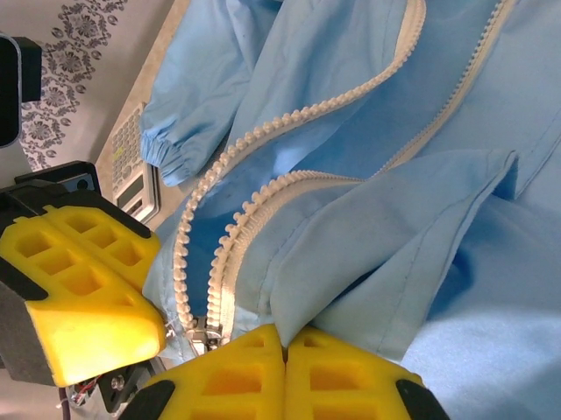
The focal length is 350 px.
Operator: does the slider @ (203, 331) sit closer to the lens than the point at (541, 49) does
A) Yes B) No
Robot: A)
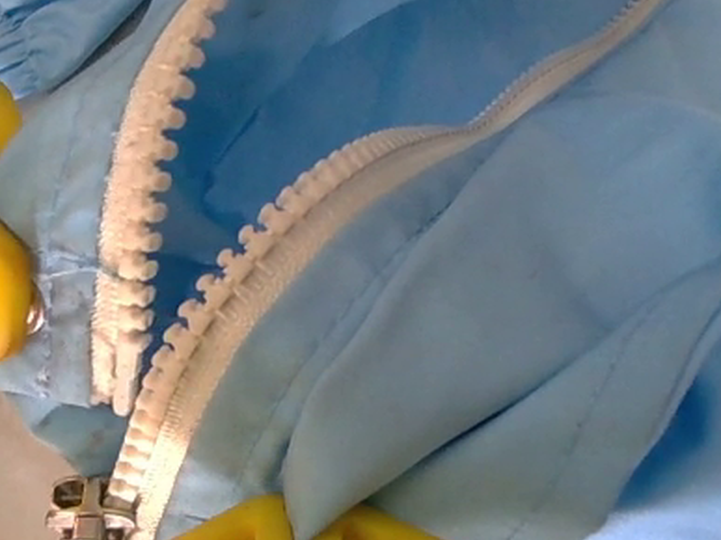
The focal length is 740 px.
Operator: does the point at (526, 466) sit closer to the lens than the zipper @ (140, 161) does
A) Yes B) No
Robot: B)
